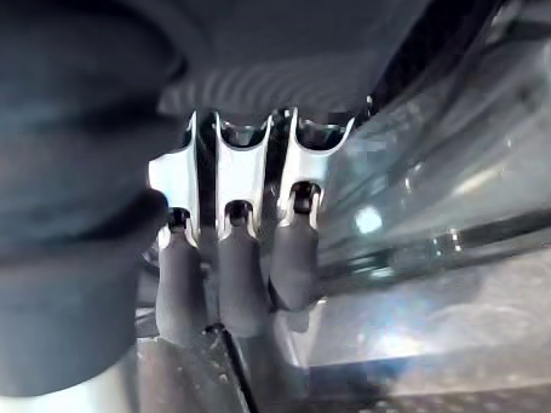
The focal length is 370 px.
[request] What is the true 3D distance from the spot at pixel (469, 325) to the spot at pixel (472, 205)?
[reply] 4.3 centimeters
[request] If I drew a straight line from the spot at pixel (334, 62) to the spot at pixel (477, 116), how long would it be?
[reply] 8.2 centimeters
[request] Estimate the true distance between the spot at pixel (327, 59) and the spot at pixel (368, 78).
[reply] 1.2 centimeters
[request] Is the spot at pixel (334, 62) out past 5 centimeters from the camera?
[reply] yes
